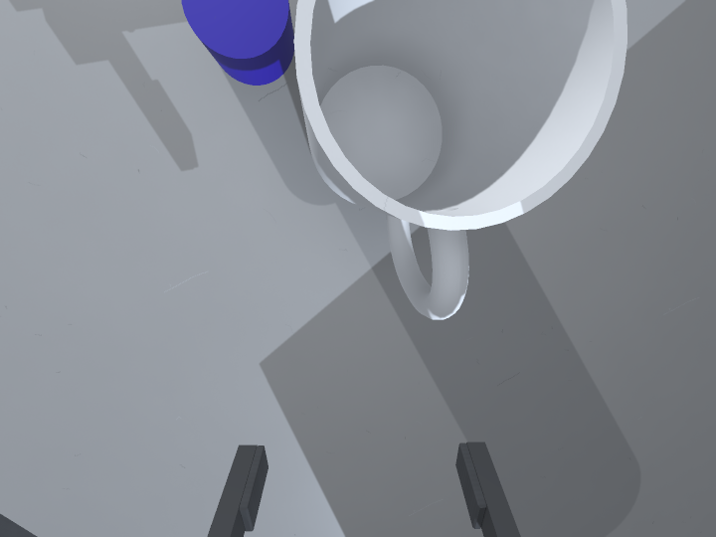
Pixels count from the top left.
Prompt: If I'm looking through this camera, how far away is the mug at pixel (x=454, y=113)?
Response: Approximately 5.8 in

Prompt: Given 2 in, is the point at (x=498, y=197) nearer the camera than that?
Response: No

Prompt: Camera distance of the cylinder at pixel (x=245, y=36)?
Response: Approximately 4.9 in

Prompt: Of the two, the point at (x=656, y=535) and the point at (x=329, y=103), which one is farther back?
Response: The point at (x=656, y=535)

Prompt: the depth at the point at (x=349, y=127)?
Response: Approximately 6.3 in

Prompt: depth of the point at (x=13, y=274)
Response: Approximately 6.4 in

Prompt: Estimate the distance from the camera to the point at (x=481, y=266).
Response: Approximately 7.4 in

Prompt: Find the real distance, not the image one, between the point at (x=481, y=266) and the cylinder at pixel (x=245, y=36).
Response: Approximately 6.0 in

